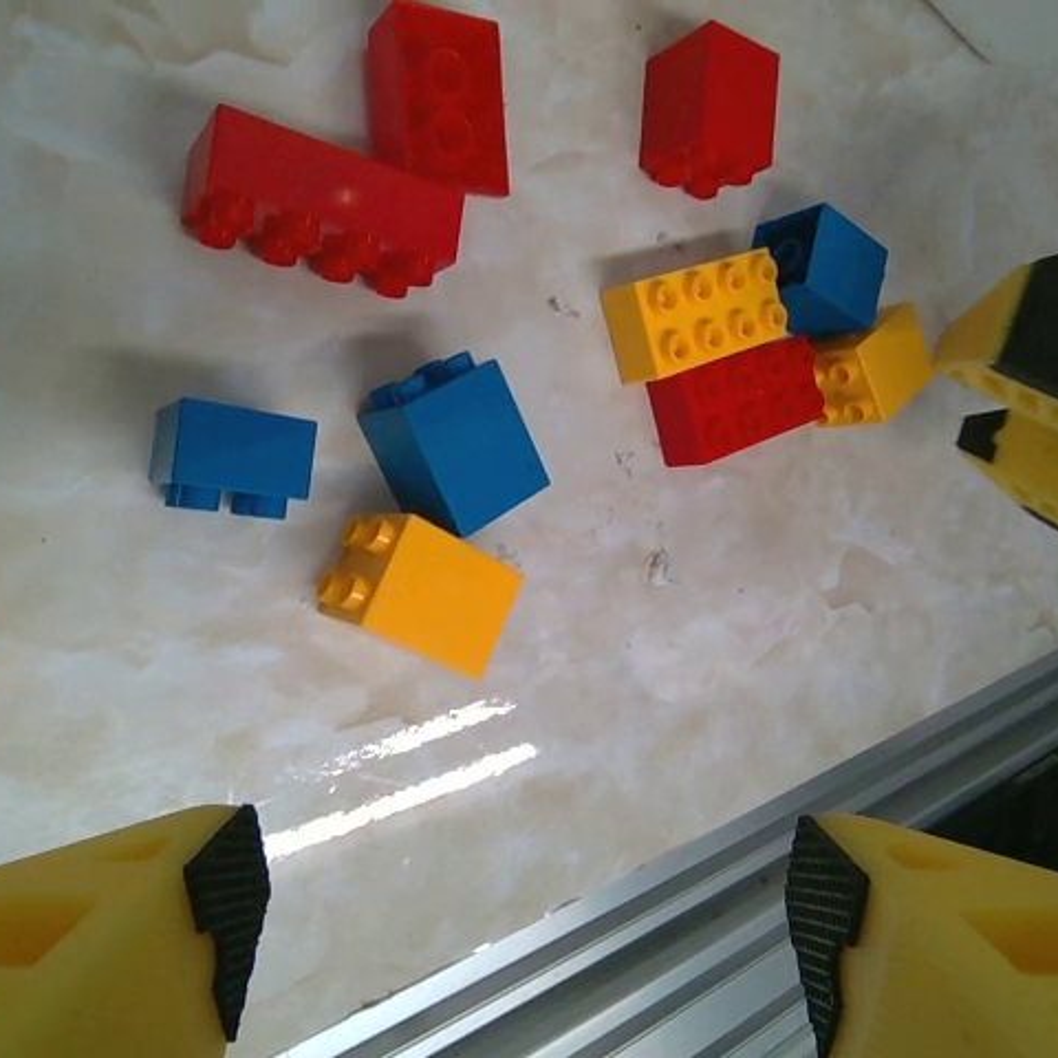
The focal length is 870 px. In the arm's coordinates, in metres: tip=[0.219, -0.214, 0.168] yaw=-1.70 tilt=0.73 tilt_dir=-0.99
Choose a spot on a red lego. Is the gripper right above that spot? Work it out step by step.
Red lego: pixel (278, 188)
Where the gripper would land: (187, 665)
Offset right in the image ≈ 0.011 m
Offset up in the image ≈ 0.114 m
Image right, in the arm's axes = (cos(yaw), sin(yaw)) = (cos(-1.70), sin(-1.70)) = (-0.129, -0.992)
Image up, in the arm's axes = (-sin(yaw), cos(yaw)) = (0.992, -0.129)
Move = offset right × image right + offset up × image up = 0.011 × (-0.129, -0.992) + 0.114 × (0.992, -0.129) = (0.112, -0.026) m
Target = tip + move = (0.219, -0.214) + (0.112, -0.026) = (0.331, -0.240) m
Length of the move = √(0.112² + (-0.026)²) = 0.115 m
Lined up (within 0.02 m)? 0.115 ≥ 0.02, so no
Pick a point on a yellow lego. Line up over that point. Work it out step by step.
Yellow lego: pixel (411, 583)
Where the gripper would land: (187, 665)
Offset right in the image ≈ 0.048 m
Offset up in the image ≈ 0.021 m
Image right, in the arm's axes = (cos(yaw), sin(yaw)) = (cos(-1.70), sin(-1.70)) = (-0.129, -0.992)
Image up, in the arm's axes = (-sin(yaw), cos(yaw)) = (0.992, -0.129)
Move = offset right × image right + offset up × image up = 0.048 × (-0.129, -0.992) + 0.021 × (0.992, -0.129) = (0.015, -0.050) m
Target = tip + move = (0.219, -0.214) + (0.015, -0.050) = (0.234, -0.264) m
Length of the move = √(0.015² + (-0.050)²) = 0.052 m
Lined up already (within 0.02 m)? 0.052 ≥ 0.02, so no
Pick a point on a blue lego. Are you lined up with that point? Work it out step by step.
Blue lego: pixel (444, 430)
Where the gripper would land: (187, 665)
Offset right in the image ≈ 0.056 m
Offset up in the image ≈ 0.061 m
Image right, in the arm's axes = (cos(yaw), sin(yaw)) = (cos(-1.70), sin(-1.70)) = (-0.129, -0.992)
Image up, in the arm's axes = (-sin(yaw), cos(yaw)) = (0.992, -0.129)
Move = offset right × image right + offset up × image up = 0.056 × (-0.129, -0.992) + 0.061 × (0.992, -0.129) = (0.053, -0.063) m
Target = tip + move = (0.219, -0.214) + (0.053, -0.063) = (0.272, -0.277) m
Length of the move = √(0.053² + (-0.063)²) = 0.082 m
Lined up (within 0.02 m)? 0.082 ≥ 0.02, so no
